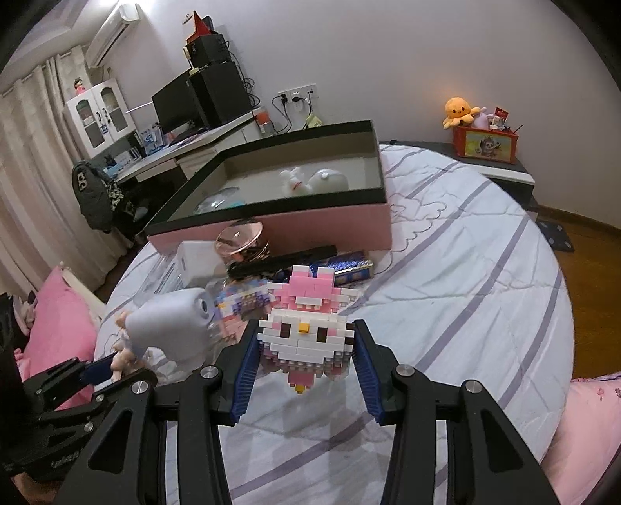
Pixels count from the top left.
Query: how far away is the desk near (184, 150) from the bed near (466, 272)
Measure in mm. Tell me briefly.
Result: Estimated: 1317 millimetres.
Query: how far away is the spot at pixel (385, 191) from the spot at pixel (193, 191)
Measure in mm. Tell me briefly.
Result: Estimated: 299 millimetres.
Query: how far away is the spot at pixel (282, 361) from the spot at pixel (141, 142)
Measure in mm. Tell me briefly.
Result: Estimated: 2644 millimetres.
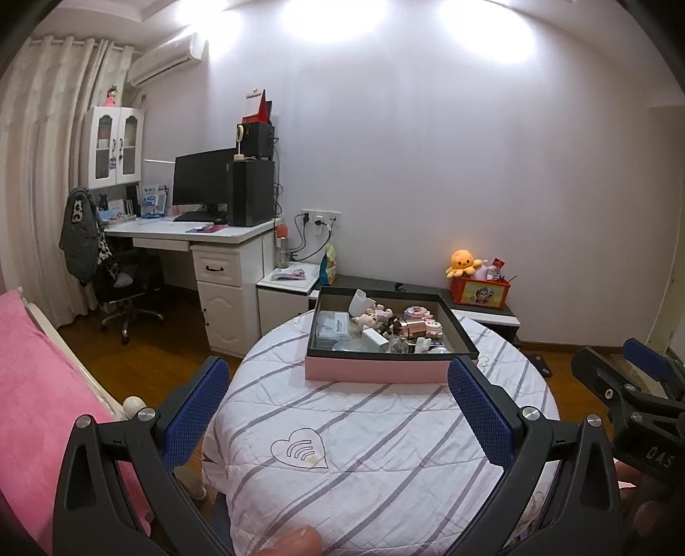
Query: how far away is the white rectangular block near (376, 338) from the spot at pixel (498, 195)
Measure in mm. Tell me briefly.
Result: Estimated: 1401 millimetres.
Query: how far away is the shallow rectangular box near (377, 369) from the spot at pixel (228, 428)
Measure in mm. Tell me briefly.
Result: Estimated: 233 millimetres.
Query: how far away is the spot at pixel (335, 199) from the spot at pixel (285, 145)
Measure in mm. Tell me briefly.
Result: Estimated: 483 millimetres.
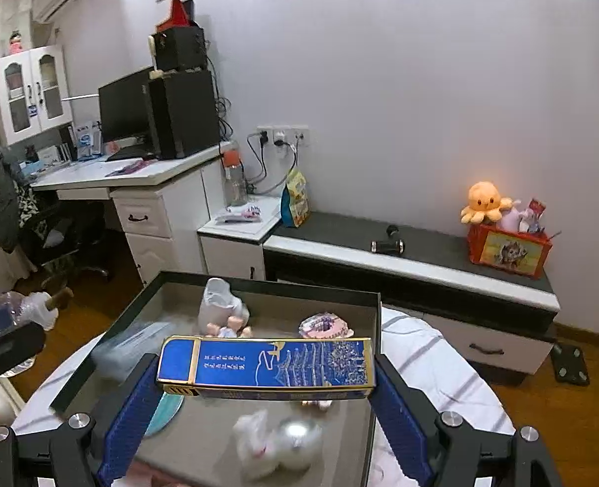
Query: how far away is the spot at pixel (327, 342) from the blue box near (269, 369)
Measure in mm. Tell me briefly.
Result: Estimated: 23 millimetres.
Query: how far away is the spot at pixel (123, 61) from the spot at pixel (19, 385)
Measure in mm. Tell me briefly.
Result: Estimated: 1906 millimetres.
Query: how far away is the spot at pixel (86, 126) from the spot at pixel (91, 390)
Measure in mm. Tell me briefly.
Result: Estimated: 2210 millimetres.
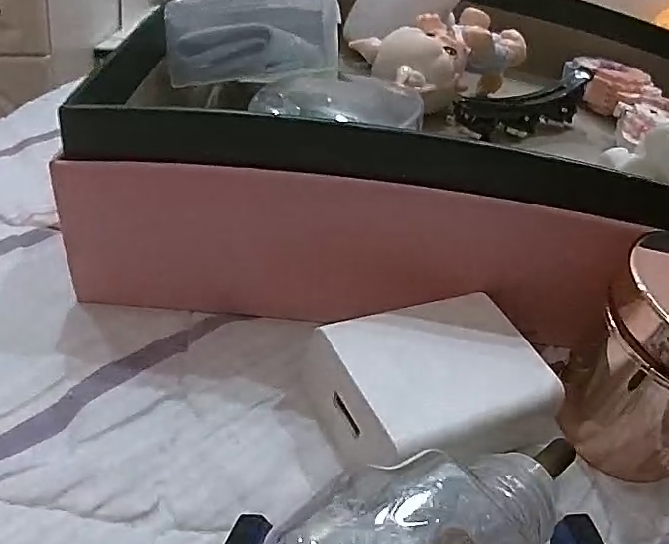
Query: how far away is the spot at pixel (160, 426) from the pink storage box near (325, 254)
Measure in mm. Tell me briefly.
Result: Estimated: 58 millimetres.
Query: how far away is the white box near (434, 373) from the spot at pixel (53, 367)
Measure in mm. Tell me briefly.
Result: Estimated: 96 millimetres.
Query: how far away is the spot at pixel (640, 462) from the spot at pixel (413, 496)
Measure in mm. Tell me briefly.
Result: Estimated: 65 millimetres.
